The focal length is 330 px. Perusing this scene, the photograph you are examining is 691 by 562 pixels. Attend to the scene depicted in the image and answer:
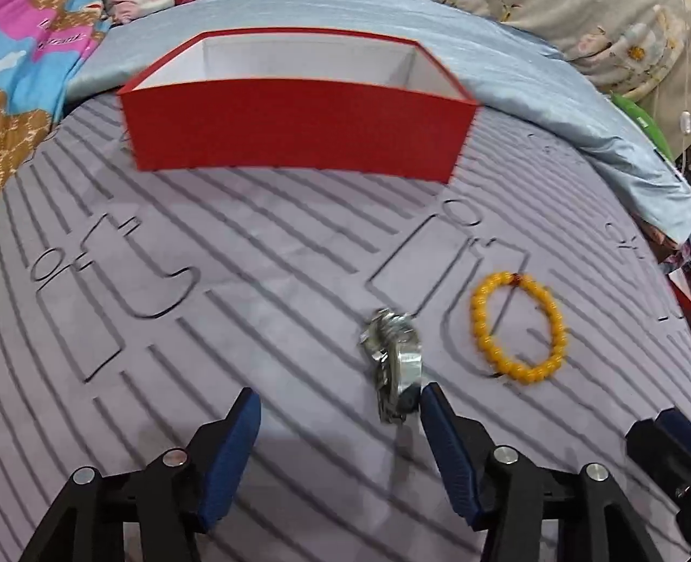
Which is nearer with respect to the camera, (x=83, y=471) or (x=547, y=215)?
(x=83, y=471)

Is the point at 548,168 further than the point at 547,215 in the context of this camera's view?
Yes

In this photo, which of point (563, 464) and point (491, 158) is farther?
point (491, 158)

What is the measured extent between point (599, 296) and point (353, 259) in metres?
0.172

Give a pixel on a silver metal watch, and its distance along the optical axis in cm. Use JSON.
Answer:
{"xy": [394, 364], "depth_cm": 12.5}

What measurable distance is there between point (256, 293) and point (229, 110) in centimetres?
11.3

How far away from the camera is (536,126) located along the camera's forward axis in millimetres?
347

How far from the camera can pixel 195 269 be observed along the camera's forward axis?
0.155m

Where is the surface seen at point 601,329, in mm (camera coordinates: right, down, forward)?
(164, 27, 166)

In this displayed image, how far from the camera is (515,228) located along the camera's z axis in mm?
207

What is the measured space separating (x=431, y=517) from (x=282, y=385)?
0.267 feet

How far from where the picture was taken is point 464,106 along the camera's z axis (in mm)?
174

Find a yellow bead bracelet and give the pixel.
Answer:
[518,326]

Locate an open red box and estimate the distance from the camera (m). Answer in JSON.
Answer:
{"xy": [299, 125], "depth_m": 0.185}

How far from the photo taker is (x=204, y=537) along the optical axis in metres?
0.087

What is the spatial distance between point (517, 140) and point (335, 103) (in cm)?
23.0

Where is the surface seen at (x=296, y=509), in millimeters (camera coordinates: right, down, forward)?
(-18, 83, 100)

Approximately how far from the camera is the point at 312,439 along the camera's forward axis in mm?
117

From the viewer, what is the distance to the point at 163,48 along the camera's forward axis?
0.981ft

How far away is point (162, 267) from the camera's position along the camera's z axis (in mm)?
153
